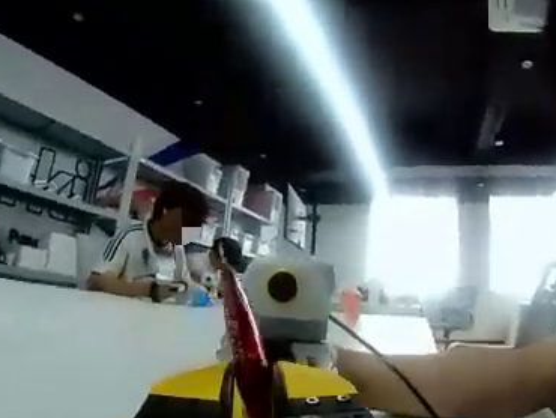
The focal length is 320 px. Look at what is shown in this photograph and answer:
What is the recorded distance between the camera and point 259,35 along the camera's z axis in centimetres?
235.1

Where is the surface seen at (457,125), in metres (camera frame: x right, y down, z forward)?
(2.173, -1.015, 3.296)

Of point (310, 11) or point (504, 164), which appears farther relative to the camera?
point (504, 164)

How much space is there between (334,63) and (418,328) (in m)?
2.37

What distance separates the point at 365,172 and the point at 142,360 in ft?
16.11

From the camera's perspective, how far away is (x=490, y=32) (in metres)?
1.80

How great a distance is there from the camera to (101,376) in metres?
0.32

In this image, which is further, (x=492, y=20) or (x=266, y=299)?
(x=492, y=20)

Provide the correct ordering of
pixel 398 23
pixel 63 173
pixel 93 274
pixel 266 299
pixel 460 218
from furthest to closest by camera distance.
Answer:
pixel 460 218 → pixel 63 173 → pixel 398 23 → pixel 93 274 → pixel 266 299

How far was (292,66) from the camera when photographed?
2.74 m

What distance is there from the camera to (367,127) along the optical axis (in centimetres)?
367.1

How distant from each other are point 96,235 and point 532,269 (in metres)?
5.96

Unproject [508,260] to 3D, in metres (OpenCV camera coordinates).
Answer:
(3.656, 0.779, 3.983)

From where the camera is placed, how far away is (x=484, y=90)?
8.391 feet

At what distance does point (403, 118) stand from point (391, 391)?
361.0 centimetres

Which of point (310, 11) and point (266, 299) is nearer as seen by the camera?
point (266, 299)

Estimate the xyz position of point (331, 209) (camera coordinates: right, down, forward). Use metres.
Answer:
(0.931, 0.011, 5.496)

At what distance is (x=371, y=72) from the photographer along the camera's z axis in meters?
2.71

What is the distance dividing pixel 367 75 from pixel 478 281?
3560 mm

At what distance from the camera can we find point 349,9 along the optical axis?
6.553 ft

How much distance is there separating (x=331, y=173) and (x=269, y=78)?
99.29 inches

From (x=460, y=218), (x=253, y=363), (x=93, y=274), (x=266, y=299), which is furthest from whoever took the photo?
(x=460, y=218)

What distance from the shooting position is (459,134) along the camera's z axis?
11.387 ft
